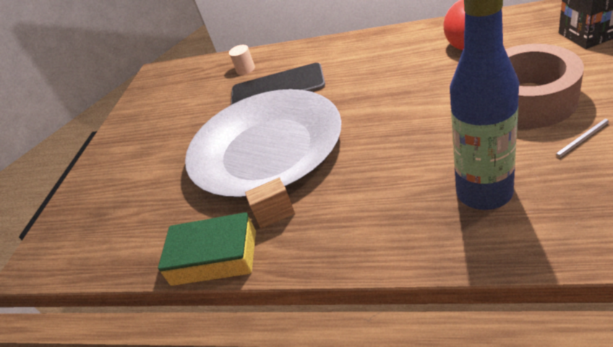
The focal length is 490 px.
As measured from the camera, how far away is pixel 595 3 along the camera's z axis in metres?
0.629

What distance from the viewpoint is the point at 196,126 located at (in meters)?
0.774

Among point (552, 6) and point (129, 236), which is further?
point (552, 6)

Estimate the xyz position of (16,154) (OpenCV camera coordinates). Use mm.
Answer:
(-1502, -99, 2537)

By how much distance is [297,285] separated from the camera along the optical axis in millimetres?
508

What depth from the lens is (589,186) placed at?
50.8 centimetres

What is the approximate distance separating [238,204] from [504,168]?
315 millimetres

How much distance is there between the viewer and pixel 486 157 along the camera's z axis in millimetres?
468

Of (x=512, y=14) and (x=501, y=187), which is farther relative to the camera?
(x=512, y=14)

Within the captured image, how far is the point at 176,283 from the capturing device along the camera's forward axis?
544 millimetres

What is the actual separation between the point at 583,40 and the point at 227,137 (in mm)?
513

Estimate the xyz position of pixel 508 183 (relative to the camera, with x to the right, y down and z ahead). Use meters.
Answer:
(0.206, 0.010, 0.499)

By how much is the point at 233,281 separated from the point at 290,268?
0.211ft

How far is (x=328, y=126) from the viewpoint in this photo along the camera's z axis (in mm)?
663

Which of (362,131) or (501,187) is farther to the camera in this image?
(362,131)

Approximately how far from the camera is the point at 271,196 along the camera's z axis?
0.555 m
